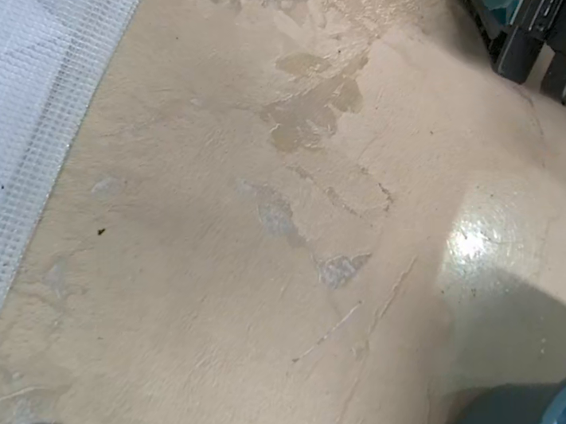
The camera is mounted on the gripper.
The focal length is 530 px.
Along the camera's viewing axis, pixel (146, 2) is 238 millimeters out.
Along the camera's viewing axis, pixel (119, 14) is 229 millimeters out.
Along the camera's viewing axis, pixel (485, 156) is 286 millimeters out.
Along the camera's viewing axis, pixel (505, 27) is 250 millimeters out.
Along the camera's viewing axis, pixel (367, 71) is 270 millimeters out.
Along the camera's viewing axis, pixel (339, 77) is 264 millimeters out.
